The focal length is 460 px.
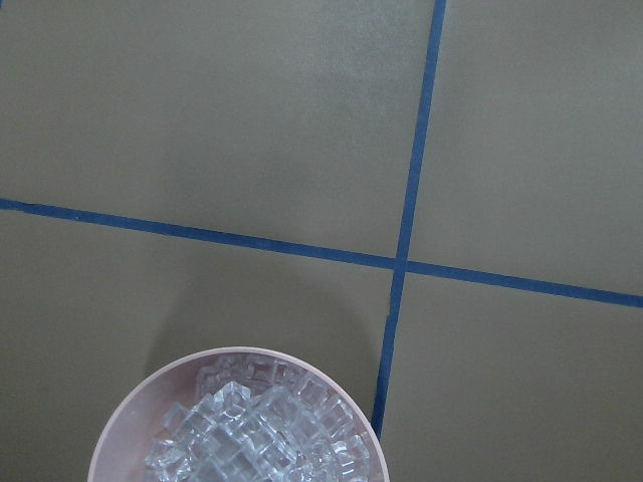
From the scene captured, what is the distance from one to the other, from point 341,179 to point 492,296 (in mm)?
167

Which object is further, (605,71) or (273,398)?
(605,71)

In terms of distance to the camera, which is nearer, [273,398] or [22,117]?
[273,398]

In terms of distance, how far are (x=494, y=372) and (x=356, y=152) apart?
226 millimetres

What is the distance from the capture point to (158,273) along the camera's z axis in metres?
0.41

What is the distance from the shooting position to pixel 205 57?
42.0 centimetres

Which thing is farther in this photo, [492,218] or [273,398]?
[492,218]

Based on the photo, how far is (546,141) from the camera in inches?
16.13

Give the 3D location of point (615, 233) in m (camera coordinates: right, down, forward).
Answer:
(0.255, -0.005, 0.405)

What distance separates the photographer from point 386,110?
0.41m

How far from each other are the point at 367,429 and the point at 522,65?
0.34 meters

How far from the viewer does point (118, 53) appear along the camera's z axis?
421 mm

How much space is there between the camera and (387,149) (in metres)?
0.41

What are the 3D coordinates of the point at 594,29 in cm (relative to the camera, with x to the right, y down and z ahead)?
(24.3, -18.8, 41.4)

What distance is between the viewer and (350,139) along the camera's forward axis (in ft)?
1.36

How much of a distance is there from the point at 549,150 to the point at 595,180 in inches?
1.89

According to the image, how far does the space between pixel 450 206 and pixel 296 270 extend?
0.15 metres

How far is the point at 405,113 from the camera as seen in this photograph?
1.356 ft

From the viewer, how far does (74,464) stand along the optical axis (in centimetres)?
40.2

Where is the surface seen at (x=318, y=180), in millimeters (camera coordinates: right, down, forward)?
(-3, -53, 412)

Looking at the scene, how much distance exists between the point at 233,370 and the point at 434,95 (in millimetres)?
289
